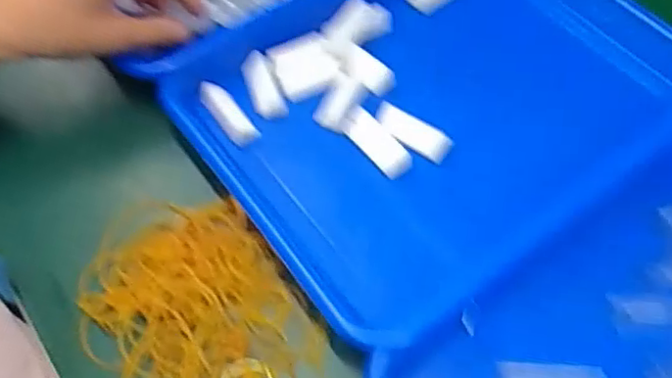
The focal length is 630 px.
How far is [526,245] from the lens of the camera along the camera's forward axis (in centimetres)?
38.9

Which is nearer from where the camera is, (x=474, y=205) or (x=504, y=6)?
(x=474, y=205)

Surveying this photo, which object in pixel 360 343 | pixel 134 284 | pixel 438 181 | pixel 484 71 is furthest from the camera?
pixel 484 71

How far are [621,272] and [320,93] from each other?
23.0 cm

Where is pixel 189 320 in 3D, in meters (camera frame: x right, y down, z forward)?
(-0.085, 0.076, 0.363)

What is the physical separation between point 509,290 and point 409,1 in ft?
0.825

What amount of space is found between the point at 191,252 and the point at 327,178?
0.334 feet

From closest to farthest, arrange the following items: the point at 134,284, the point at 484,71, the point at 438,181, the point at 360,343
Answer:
the point at 360,343
the point at 134,284
the point at 438,181
the point at 484,71

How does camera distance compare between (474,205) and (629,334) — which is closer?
(629,334)

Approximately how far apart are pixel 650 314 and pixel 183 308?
0.271 meters

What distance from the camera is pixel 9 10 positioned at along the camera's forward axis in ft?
1.239

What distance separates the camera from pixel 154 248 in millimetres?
376

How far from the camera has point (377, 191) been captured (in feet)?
1.353

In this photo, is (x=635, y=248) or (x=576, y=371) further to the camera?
(x=635, y=248)

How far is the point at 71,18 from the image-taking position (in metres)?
0.384

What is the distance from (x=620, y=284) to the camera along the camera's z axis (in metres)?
0.377

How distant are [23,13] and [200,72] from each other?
4.56 inches

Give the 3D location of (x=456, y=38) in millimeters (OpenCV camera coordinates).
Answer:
(96, -119, 496)

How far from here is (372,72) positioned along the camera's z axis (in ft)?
1.494

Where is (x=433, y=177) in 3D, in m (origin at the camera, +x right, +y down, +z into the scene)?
(0.065, -0.007, 0.416)

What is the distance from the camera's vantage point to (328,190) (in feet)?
1.355

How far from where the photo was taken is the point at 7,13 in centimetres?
37.7

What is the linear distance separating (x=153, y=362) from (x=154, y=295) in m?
0.038
